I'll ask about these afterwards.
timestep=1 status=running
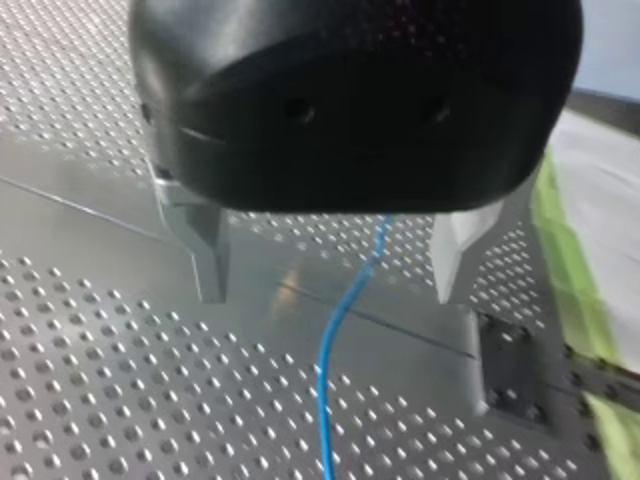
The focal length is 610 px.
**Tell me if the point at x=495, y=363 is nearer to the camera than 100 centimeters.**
yes

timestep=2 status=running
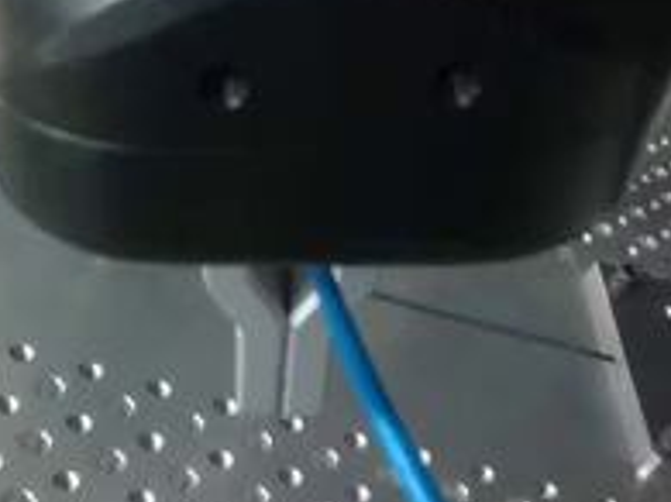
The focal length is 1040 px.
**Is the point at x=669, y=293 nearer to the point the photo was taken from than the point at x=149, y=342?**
no

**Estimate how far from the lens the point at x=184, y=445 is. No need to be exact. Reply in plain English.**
From the lens, the point at x=184, y=445 is about 28 centimeters away.

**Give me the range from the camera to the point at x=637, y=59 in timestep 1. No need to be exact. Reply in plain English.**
By my estimate, the point at x=637, y=59 in timestep 1 is 116 centimeters from the camera.

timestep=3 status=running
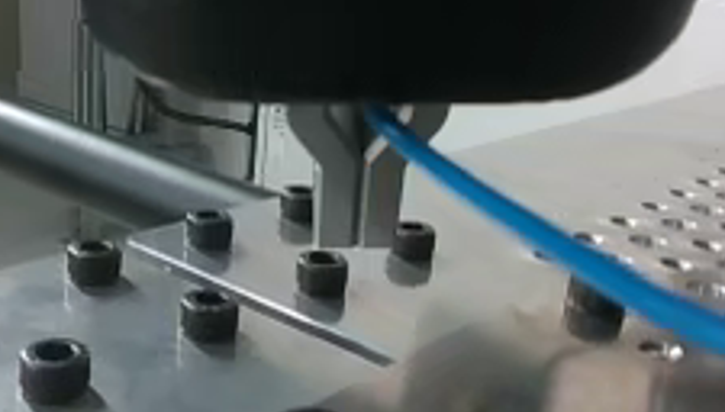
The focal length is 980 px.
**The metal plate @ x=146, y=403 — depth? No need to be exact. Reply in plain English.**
From where the picture was taken, the metal plate @ x=146, y=403 is about 14 centimeters away.

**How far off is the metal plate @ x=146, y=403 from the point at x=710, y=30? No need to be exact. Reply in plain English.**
The vector from the point at x=710, y=30 to the metal plate @ x=146, y=403 has a length of 124 centimeters.

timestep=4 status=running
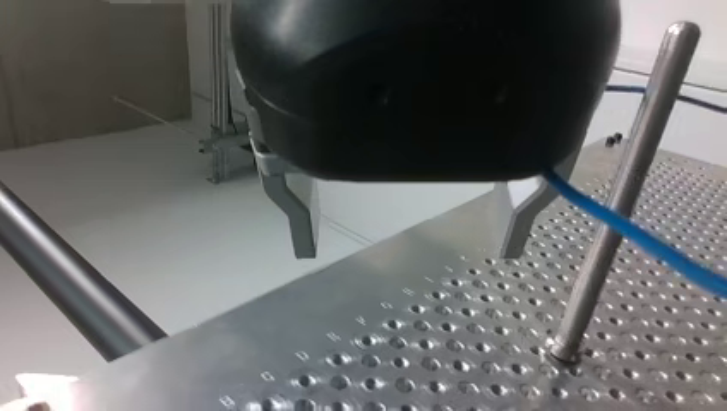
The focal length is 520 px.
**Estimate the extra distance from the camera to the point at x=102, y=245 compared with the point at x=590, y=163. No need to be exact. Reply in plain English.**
The front-to-back separation from the point at x=590, y=163 back to the point at x=102, y=245 is 97 centimeters.

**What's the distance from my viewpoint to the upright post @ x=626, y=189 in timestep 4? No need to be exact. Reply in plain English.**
The picture puts the upright post @ x=626, y=189 in timestep 4 at a depth of 22 centimeters.

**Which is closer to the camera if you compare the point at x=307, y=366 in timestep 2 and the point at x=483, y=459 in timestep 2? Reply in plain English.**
Comparing the point at x=307, y=366 in timestep 2 and the point at x=483, y=459 in timestep 2, the smaller distance from the camera belongs to the point at x=307, y=366 in timestep 2.

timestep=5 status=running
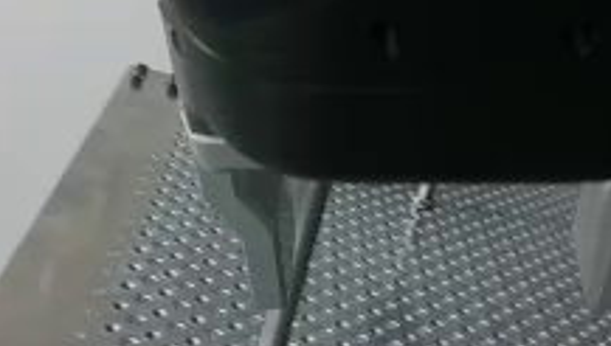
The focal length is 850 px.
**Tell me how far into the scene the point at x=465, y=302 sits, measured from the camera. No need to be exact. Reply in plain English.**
The range from the camera to the point at x=465, y=302 is 53 centimeters.

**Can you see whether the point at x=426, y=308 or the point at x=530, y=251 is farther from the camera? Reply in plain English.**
Of the point at x=426, y=308 and the point at x=530, y=251, the more remote from the camera is the point at x=530, y=251.

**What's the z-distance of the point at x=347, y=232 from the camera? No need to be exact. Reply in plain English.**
The distance between the camera and the point at x=347, y=232 comes out to 59 centimeters.

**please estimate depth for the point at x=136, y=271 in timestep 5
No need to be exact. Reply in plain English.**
The camera depth at the point at x=136, y=271 in timestep 5 is 49 centimeters.

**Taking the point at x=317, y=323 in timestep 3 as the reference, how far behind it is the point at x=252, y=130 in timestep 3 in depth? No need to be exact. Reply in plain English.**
From the camera, the point at x=252, y=130 in timestep 3 is more distant than the point at x=317, y=323 in timestep 3 by 188 centimeters.

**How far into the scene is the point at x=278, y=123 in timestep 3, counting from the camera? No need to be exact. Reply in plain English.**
In camera coordinates, the point at x=278, y=123 in timestep 3 has a depth of 174 centimeters.

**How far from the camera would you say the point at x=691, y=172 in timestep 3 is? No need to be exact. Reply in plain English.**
Along the camera's viewing axis, the point at x=691, y=172 in timestep 3 is 31 centimeters out.

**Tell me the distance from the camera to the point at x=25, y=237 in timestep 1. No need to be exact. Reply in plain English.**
The distance between the lens and the point at x=25, y=237 in timestep 1 is 40 centimeters.

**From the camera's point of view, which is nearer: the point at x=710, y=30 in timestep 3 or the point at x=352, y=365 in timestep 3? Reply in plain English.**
In the depth comparison of the point at x=710, y=30 in timestep 3 and the point at x=352, y=365 in timestep 3, the closer one is the point at x=352, y=365 in timestep 3.

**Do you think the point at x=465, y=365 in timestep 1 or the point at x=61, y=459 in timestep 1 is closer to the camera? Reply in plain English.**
Of the point at x=465, y=365 in timestep 1 and the point at x=61, y=459 in timestep 1, nearest the camera position is the point at x=61, y=459 in timestep 1.

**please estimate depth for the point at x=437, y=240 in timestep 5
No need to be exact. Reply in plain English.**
The distance between the camera and the point at x=437, y=240 in timestep 5 comes out to 60 centimeters.

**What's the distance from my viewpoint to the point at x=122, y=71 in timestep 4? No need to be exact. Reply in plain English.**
Relative to the camera, the point at x=122, y=71 in timestep 4 sits at a depth of 227 centimeters.

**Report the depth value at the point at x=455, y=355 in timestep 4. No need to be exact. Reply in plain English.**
Measured from the camera, the point at x=455, y=355 in timestep 4 is 25 centimeters away.

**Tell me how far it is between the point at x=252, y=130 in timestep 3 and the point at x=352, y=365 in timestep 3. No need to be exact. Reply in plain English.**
The point at x=252, y=130 in timestep 3 and the point at x=352, y=365 in timestep 3 are 192 centimeters apart.

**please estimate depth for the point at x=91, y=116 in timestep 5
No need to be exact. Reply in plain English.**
The distance between the camera and the point at x=91, y=116 in timestep 5 comes out to 129 centimeters.

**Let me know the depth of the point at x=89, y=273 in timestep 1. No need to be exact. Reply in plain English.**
The point at x=89, y=273 in timestep 1 lies at roughly 39 centimeters from the camera.

